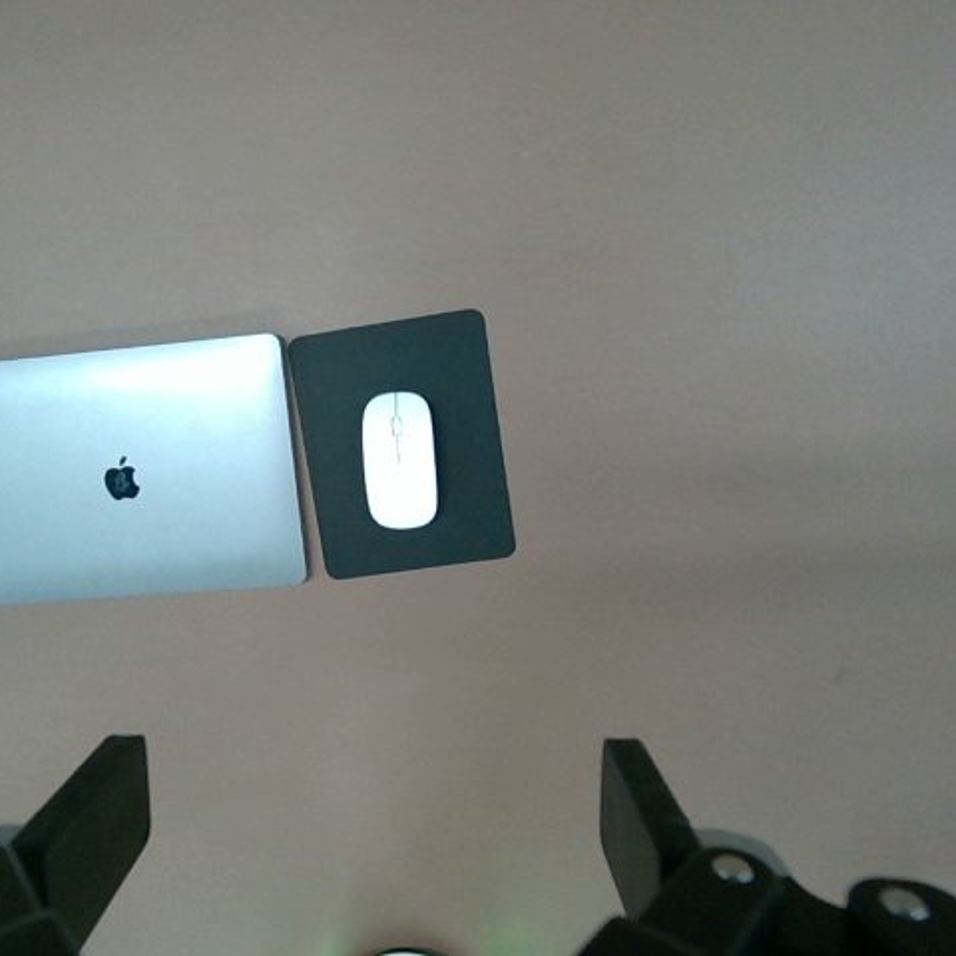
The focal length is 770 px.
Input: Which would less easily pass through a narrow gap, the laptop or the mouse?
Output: The laptop.
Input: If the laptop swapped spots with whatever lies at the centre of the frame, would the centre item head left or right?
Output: Left.
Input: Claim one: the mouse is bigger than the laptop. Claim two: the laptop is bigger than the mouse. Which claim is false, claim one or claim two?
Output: Claim one.
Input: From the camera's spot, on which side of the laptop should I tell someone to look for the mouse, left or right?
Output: Right.
